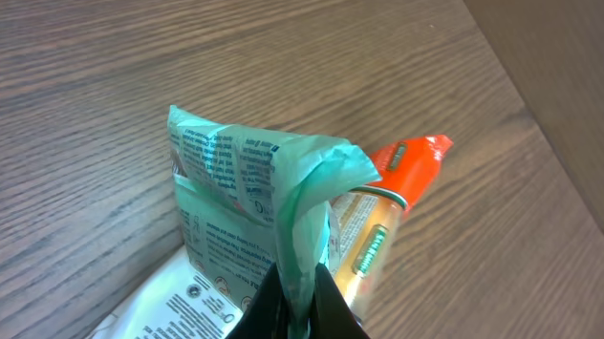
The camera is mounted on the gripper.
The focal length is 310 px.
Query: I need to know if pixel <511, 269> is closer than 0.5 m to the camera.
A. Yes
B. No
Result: A. Yes
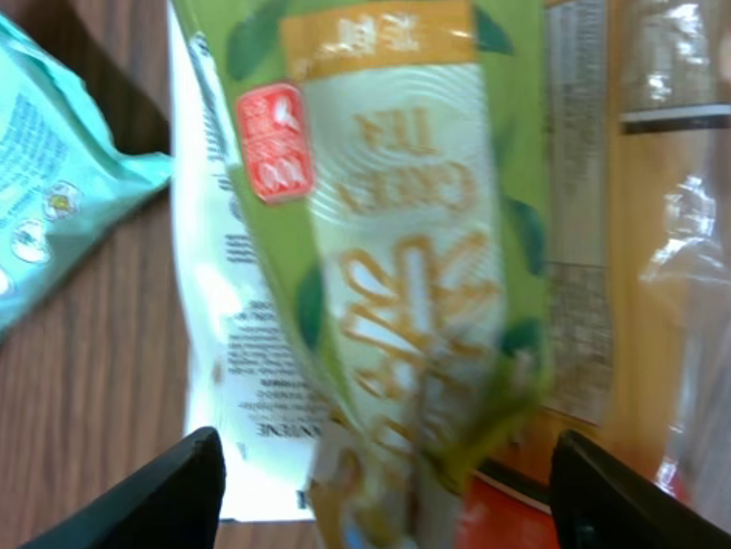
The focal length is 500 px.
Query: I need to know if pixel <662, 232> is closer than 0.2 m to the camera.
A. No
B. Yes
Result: B. Yes
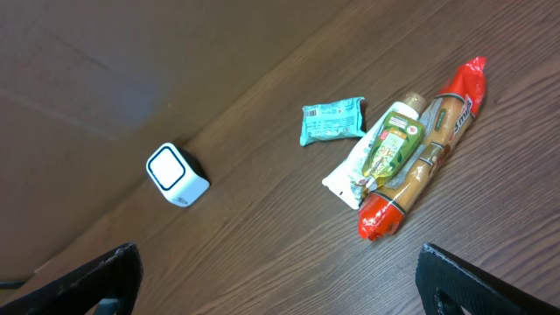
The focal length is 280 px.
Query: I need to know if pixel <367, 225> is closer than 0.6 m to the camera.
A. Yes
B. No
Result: A. Yes
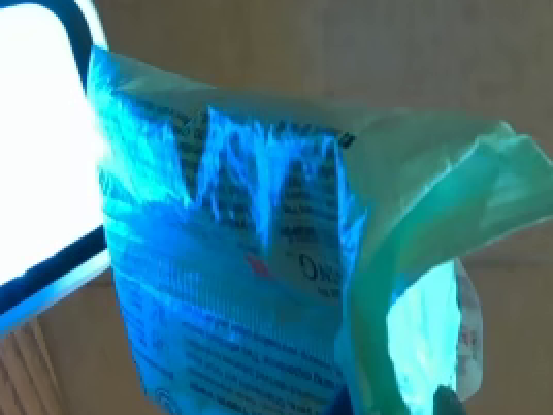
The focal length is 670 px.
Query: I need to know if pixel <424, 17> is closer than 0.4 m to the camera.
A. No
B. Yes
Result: B. Yes
